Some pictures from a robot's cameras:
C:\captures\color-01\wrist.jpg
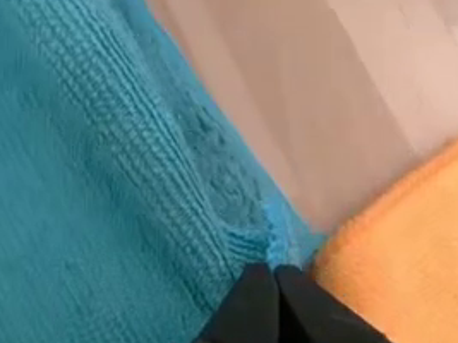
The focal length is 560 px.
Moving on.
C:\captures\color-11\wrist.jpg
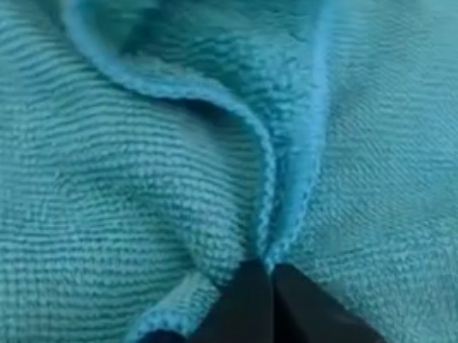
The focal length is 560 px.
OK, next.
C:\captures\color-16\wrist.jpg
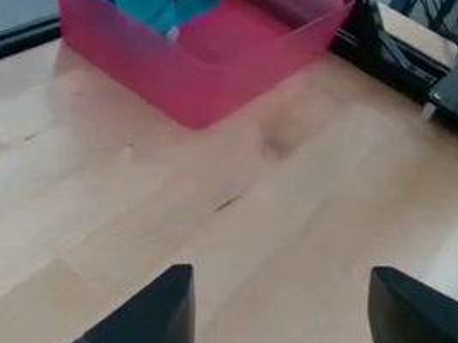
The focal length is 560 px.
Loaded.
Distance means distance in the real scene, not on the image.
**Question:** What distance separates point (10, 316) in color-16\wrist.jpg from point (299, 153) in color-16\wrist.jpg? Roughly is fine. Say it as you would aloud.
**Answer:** Twenty-seven centimetres.

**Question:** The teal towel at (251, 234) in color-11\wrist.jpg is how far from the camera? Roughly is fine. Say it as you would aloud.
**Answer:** Eleven centimetres.

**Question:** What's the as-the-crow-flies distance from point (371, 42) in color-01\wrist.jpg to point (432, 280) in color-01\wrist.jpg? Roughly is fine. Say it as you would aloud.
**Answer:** Nine centimetres.

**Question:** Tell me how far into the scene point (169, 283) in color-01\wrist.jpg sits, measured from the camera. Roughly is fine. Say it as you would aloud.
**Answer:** Fourteen centimetres.

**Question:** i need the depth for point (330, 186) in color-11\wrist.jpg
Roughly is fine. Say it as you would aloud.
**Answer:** Twelve centimetres.

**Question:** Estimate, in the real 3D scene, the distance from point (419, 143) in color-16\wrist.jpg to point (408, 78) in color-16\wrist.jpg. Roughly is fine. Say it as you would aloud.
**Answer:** Nine centimetres.

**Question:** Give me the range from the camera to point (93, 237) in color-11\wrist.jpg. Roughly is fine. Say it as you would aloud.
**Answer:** Eleven centimetres.

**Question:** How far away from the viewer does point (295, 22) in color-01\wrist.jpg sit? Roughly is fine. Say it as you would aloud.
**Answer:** Twenty centimetres.

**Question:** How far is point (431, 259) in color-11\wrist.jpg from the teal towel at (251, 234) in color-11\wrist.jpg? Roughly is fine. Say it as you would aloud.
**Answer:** Four centimetres.

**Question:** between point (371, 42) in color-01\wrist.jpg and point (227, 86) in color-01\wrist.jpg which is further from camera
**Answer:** Point (371, 42) in color-01\wrist.jpg.

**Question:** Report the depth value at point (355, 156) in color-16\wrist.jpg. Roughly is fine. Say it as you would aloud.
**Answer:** Fifty centimetres.

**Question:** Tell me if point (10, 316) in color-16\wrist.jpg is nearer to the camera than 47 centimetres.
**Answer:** Yes.

